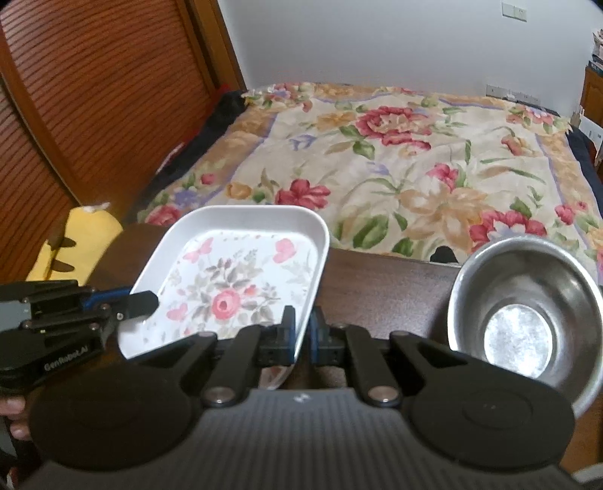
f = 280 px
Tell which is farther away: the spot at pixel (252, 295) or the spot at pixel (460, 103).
spot at pixel (460, 103)
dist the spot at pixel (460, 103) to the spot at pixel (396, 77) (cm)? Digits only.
81.9
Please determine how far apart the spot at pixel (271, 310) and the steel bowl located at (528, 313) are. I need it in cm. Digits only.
17.4
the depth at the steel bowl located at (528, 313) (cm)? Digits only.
14.1
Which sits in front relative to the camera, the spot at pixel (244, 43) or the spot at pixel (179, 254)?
spot at pixel (179, 254)
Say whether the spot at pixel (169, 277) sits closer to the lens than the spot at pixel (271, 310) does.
Nope.
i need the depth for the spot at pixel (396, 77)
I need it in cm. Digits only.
144.9
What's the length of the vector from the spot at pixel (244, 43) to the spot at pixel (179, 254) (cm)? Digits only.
198.6
